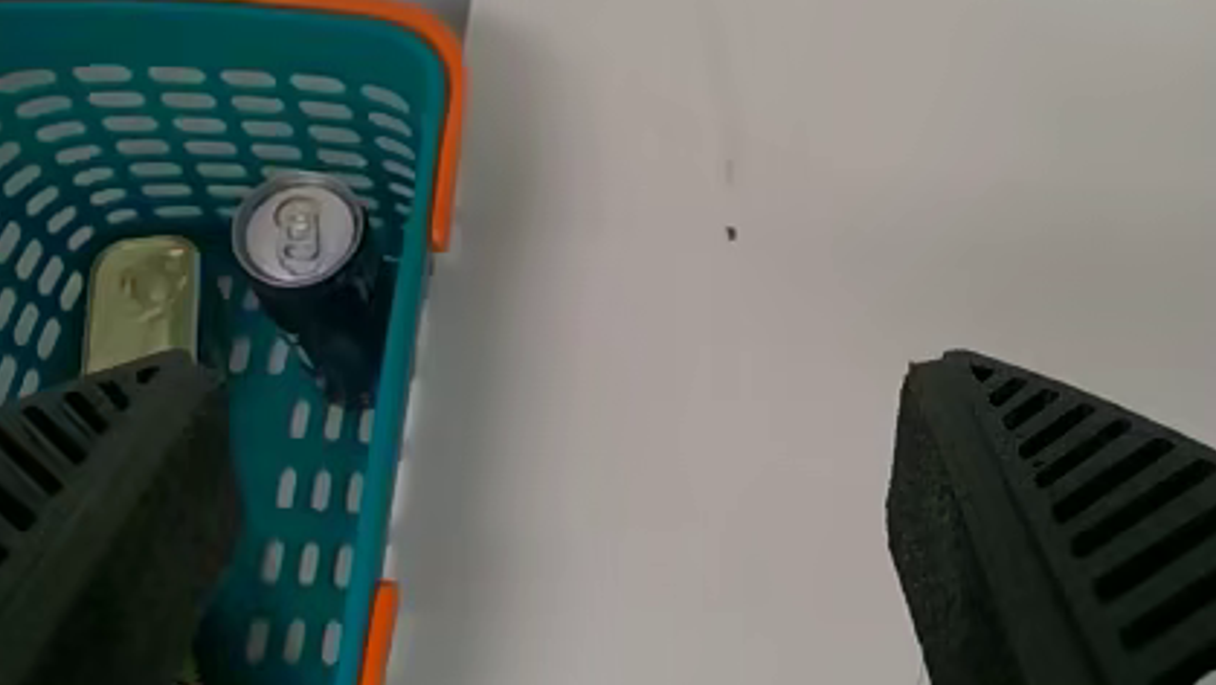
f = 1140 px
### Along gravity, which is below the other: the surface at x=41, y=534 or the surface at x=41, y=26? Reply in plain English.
The one that's lower is the surface at x=41, y=26.

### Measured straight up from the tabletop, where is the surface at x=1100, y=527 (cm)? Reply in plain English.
Relative to the tabletop, the height of the surface at x=1100, y=527 is 34.9 cm.

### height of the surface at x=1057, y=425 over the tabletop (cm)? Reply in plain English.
Measured up from the tabletop, the surface at x=1057, y=425 is at 33.9 cm.

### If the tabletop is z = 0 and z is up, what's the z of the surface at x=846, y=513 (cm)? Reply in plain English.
The surface at x=846, y=513 is 0.0 cm above the tabletop.

